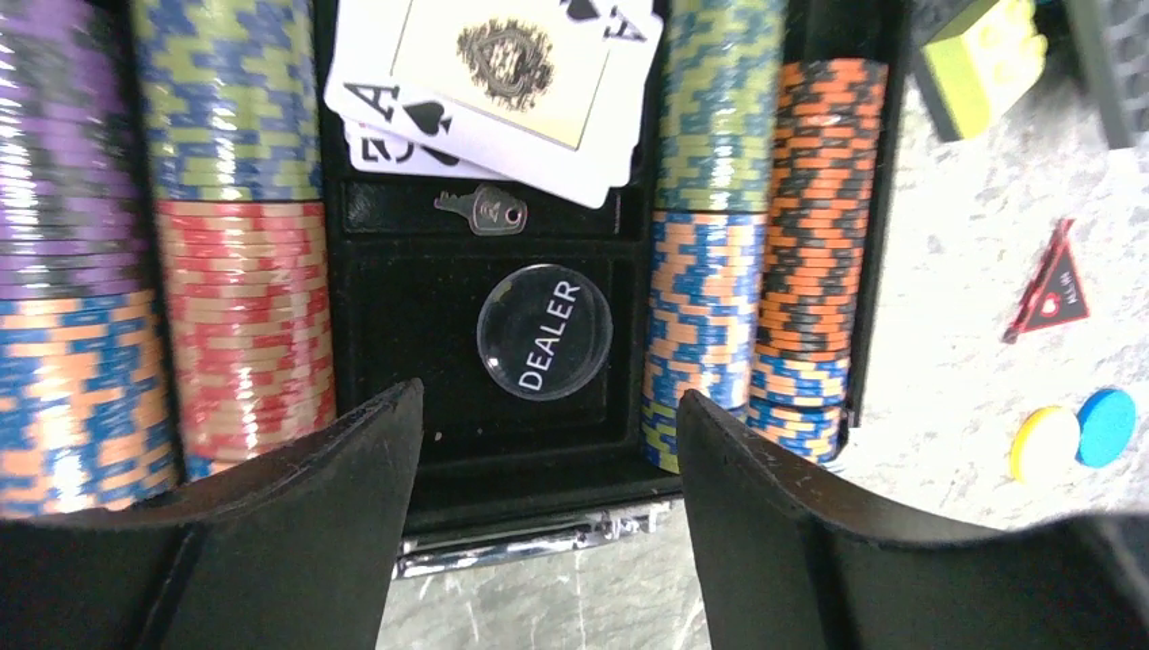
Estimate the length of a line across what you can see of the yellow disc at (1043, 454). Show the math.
Real size ≈ 4.8 cm
Opposite edges: (1036, 484), (1055, 407)
Size in pixels = √((1055 − 1036)² + (484 − 407)²) = 79 px
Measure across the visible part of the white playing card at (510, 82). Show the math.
Real size ≈ 8.5 cm
Opposite edges: (338, 38), (621, 111)
Size in pixels = √((621 − 338)² + (111 − 38)²) = 292 px
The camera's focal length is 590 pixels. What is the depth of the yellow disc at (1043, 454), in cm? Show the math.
Depth = focal length × real size / size in pixels = 590 × 4.8 / 79 = 35.8 cm
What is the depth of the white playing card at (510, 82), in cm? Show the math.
Depth = focal length × real size / size in pixels = 590 × 8.5 / 292 = 17.2 cm
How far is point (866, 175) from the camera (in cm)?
20.3
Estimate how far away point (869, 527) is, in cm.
6.4
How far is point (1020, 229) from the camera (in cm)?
30.1
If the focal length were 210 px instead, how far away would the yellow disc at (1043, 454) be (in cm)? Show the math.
Depth = focal length × real size / size in pixels = 210 × 4.8 / 79 = 12.8 cm
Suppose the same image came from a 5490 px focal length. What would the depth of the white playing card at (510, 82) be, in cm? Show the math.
Depth = focal length × real size / size in pixels = 5490 × 8.5 / 292 = 159.8 cm
